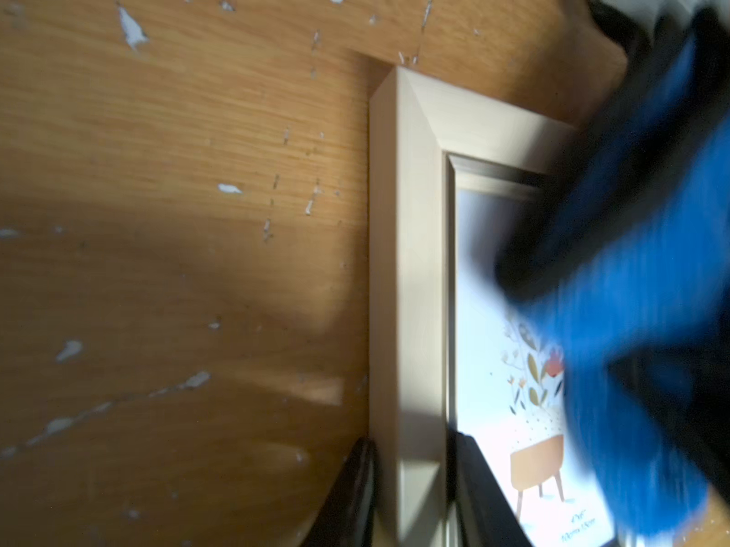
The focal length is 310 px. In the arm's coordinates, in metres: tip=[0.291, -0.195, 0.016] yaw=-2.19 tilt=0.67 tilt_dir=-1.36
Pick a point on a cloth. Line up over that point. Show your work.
Cloth: at (671, 284)
Where the gripper would land: (403, 446)
Gap right in the image ~ 0.073 m
Gap up in the image ~ 0.047 m
Image right, in the arm's axes = (cos(yaw), sin(yaw)) = (cos(-2.19), sin(-2.19)) = (-0.580, -0.814)
Image up, in the arm's axes = (-sin(yaw), cos(yaw)) = (0.814, -0.580)
Move = gap right * image right + gap up * image up = 0.073 * (-0.580, -0.814) + 0.047 * (0.814, -0.580) = (-0.004, -0.087) m
Target = tip + move = (0.291, -0.195) + (-0.004, -0.087) = (0.287, -0.282) m
Distance to move = sqrt((-0.004)**2 + (-0.087)**2) = 0.087 m
Lined up before moving (within 0.02 m)? 0.087 >= 0.02, so no
